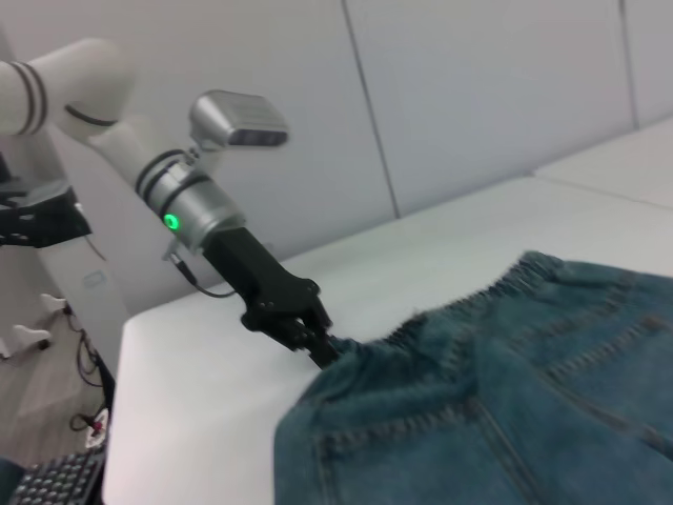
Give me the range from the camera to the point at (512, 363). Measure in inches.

17.9 inches

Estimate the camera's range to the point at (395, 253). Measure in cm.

77.1 centimeters

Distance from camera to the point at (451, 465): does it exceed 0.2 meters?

Yes

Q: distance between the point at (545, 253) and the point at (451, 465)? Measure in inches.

12.5 inches

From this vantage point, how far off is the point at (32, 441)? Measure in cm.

188.4 centimeters

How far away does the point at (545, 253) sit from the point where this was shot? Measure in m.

0.644 meters

